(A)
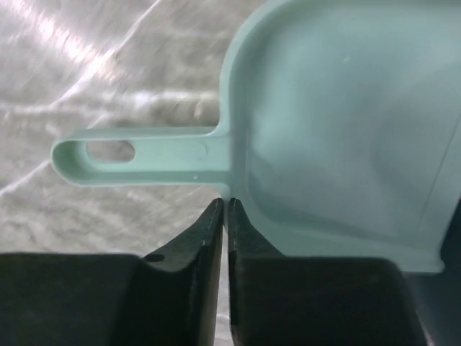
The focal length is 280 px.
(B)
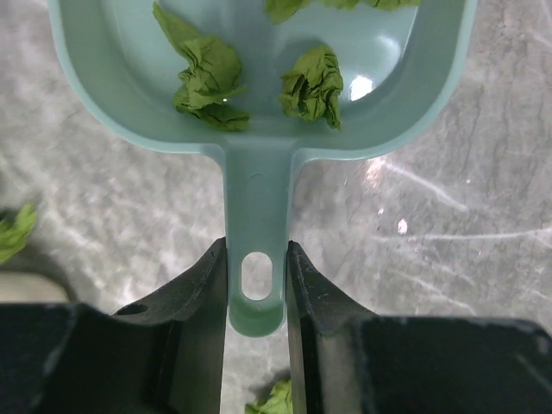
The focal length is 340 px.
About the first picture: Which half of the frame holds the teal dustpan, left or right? right
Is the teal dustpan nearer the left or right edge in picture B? right
